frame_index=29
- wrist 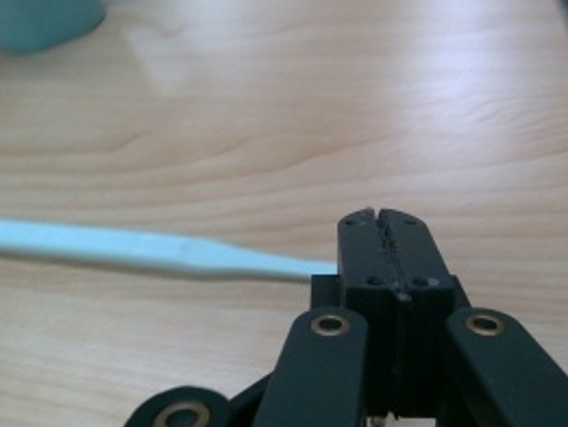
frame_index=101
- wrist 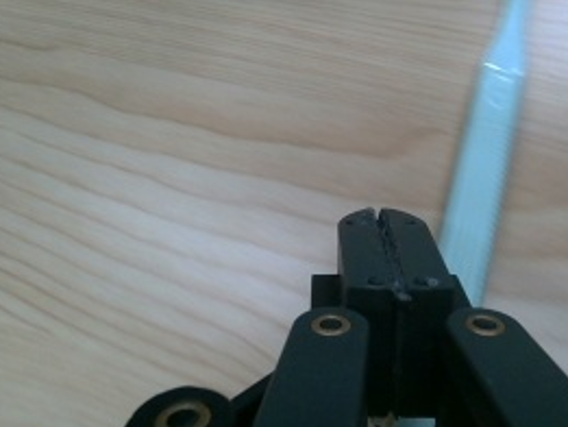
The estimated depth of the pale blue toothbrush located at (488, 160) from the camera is 0.120 m.
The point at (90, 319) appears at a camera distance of 0.120 m.
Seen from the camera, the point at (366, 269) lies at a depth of 0.079 m.
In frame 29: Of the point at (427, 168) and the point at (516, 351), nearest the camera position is the point at (516, 351).
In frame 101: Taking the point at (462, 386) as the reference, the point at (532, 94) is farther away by 0.065 m.
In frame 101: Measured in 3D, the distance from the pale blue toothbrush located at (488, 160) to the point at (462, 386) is 0.075 m.
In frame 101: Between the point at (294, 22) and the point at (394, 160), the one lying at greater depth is the point at (294, 22).
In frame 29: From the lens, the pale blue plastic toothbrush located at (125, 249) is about 0.174 m away.
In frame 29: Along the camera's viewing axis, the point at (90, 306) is 0.163 m out.
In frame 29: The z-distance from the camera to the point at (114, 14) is 0.319 m.
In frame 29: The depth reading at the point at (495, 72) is 0.215 m.
